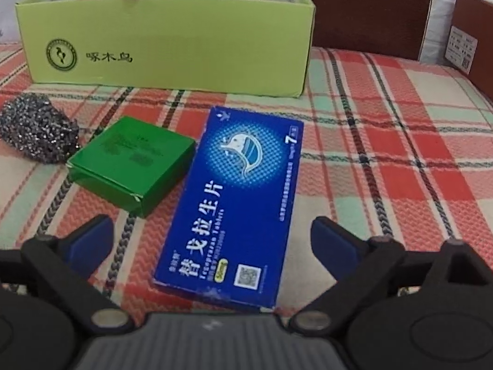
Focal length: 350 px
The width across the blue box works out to 55 mm.
